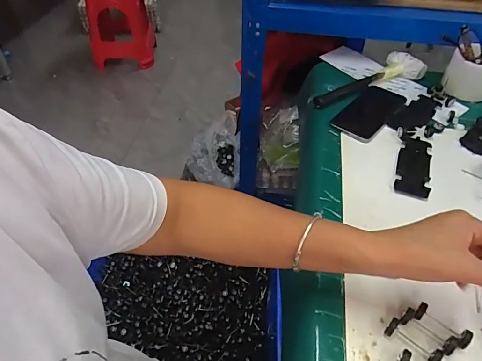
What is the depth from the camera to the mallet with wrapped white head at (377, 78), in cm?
70.1
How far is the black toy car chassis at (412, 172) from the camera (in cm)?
54.5
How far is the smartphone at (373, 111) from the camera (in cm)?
63.8
